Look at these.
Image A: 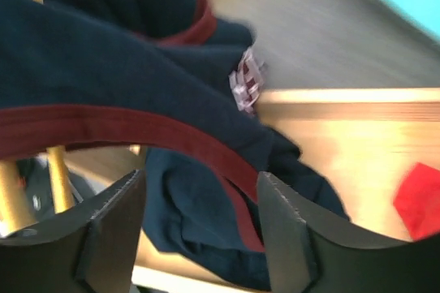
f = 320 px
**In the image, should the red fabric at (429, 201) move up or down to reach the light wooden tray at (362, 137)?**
up

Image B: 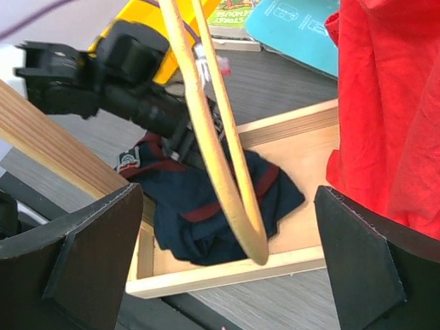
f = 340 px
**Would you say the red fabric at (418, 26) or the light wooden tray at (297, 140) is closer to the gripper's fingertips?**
red fabric

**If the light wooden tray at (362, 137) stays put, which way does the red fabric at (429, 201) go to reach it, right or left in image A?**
left

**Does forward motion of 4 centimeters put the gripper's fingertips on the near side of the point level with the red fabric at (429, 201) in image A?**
Yes

